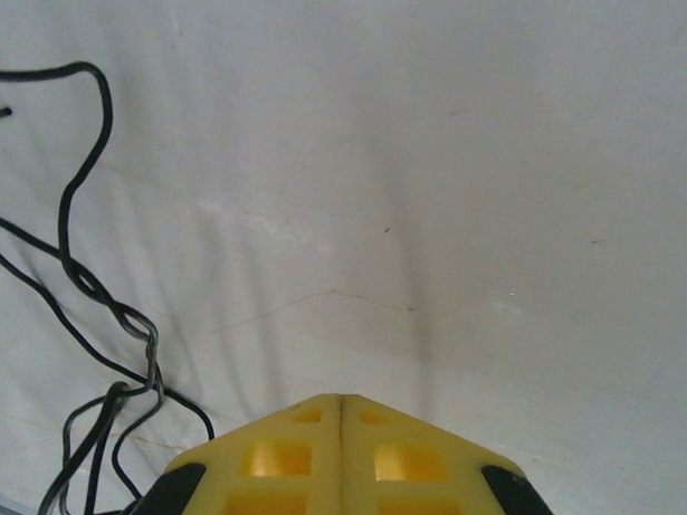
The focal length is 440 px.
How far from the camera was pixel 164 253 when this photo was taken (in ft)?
0.355

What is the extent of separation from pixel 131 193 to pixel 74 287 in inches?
1.50

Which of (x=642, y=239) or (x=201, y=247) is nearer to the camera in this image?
(x=642, y=239)

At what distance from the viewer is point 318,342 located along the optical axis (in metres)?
0.109

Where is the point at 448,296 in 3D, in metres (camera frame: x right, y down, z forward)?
(0.023, 0.009, 0.096)

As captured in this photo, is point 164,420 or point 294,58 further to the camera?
point 164,420

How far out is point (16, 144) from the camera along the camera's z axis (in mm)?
105

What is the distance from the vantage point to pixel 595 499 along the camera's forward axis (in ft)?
0.361

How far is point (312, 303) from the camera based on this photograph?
10.4 cm

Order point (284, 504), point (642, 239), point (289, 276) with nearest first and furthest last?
point (284, 504), point (642, 239), point (289, 276)

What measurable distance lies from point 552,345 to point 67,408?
5.88 inches

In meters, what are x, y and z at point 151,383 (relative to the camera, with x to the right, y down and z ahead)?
(-0.056, 0.037, 0.125)

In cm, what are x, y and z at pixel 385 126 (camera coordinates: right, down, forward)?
(0.8, -2.5, 8.4)

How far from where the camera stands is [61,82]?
9.5cm

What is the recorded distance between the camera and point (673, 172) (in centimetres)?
7.7

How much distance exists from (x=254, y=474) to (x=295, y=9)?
3.18 inches

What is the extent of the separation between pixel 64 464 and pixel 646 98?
20.1 cm

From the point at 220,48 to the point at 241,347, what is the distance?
2.81 inches

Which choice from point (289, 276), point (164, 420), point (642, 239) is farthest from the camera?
point (164, 420)

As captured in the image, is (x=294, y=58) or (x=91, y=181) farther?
(x=91, y=181)

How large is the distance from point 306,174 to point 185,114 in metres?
0.029

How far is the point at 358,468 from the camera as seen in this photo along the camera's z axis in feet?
0.207

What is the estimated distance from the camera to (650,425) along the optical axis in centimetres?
9.8
